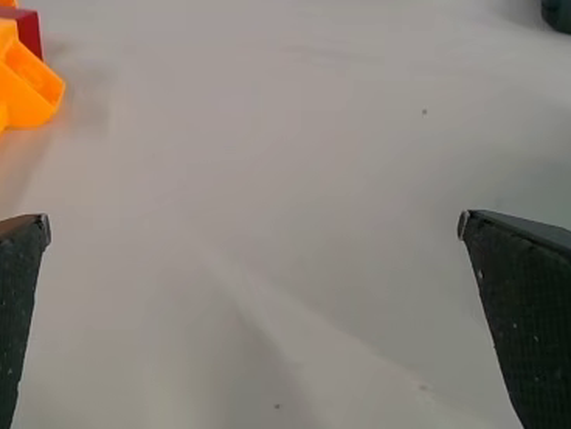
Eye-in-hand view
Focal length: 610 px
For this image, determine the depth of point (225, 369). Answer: 16.1 cm
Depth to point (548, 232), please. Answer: 9.0 cm
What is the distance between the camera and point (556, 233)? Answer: 8.9 cm
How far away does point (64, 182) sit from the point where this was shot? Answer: 22.6 cm
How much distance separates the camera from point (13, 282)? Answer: 8.4 cm
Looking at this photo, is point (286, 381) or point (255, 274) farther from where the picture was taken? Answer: point (255, 274)
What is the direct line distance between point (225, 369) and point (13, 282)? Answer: 8.6 cm
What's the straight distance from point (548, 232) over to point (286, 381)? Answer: 8.8 cm
